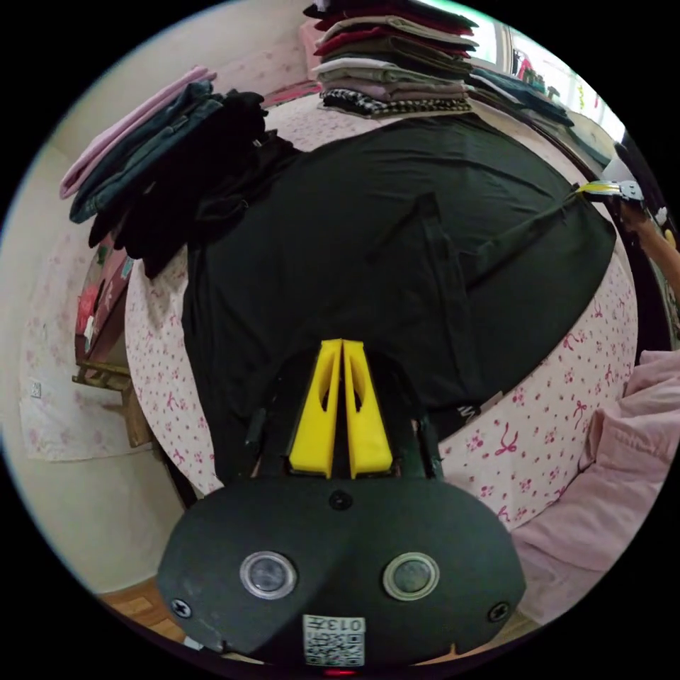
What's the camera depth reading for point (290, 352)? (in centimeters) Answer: The depth is 20.5 centimeters.
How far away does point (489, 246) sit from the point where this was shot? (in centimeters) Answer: It's roughly 18.2 centimeters from the lens.
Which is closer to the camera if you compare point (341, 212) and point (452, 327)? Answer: That would be point (452, 327).
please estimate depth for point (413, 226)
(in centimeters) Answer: I'd say 20.7 centimeters.
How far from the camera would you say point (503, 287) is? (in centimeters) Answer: Its depth is about 17.5 centimeters.
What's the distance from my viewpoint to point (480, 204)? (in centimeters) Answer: Around 19.9 centimeters.
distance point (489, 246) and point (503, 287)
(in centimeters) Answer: About 5.3 centimeters, straight-line.
